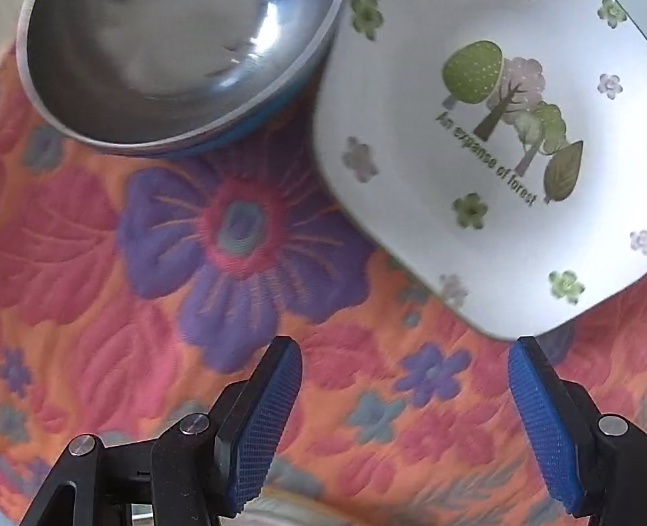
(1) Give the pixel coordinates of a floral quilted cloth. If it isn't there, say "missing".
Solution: (93,260)
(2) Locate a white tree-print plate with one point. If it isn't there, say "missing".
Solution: (497,127)
